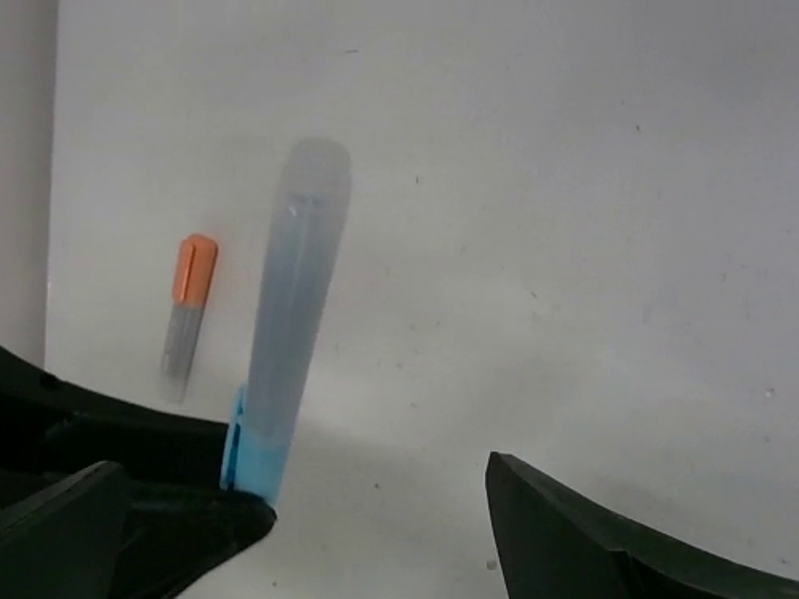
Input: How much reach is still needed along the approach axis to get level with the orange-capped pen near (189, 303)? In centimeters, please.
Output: Something like 22.7 cm.
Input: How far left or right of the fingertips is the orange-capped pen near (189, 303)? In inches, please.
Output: Just about 3.3 in left.
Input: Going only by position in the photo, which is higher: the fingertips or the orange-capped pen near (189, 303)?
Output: In the photo, the orange-capped pen near (189, 303) appears higher than the fingertips.
